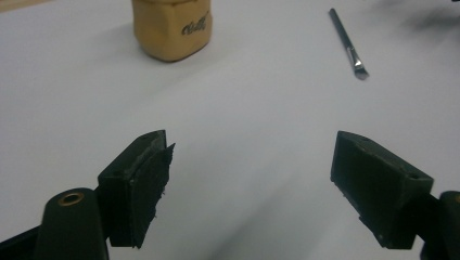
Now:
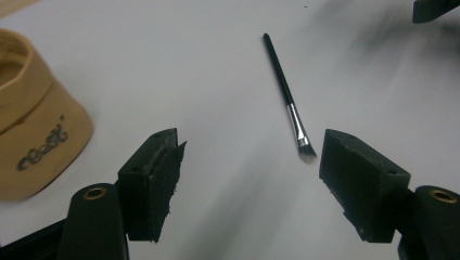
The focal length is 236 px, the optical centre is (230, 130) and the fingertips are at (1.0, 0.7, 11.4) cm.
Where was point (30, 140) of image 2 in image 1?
[194, 15]
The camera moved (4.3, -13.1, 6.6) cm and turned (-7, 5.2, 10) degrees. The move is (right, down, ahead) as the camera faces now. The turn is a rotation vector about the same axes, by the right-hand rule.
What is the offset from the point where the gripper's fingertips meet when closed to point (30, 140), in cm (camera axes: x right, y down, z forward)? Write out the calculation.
Match in image 1: (194, 15)
Lens distortion: small
Without the rotation = (194, 15) rotated by (7, -5.2, -10) degrees = (144, -15)
Shift in y = -15 - 140 = -155 px
Pixels from centre = -15 - 130 = -145 px
Depth = (focal length * move down - pixels from centre * move ahead) / shift = (236 * (-13.1) - (-145) * 6.6) / (-155) = (-3091.6 - (-957)) / (-155) = -2134.6 / (-155) = 13.8 cm
Right of the camera = (x - centre x) * depth / focal length = (30 - 230) * 13.8 / 236 = -11.7 cm
Down from the camera = (y - centre y) * depth / focal length = (140 - 130) * 13.8 / 236 = 0.6 cm
From the fingertips = (right, down, depth) - fingertips = (-11.7, 0.6, 13.8) - (1.0, 0.7, 11.4) = (-12.7, -0.1, 2.4) cm
Between the fingers? no
